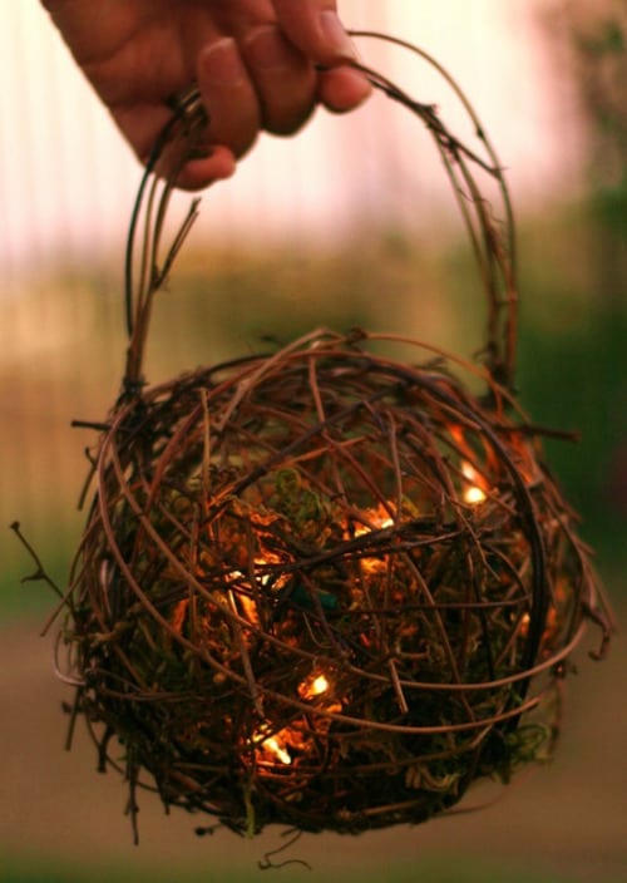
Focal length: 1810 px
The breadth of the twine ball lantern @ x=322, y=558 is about 14.7 cm.
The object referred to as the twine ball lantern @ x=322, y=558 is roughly 21.8 cm long.
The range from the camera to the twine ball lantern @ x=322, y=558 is 48.4 cm.
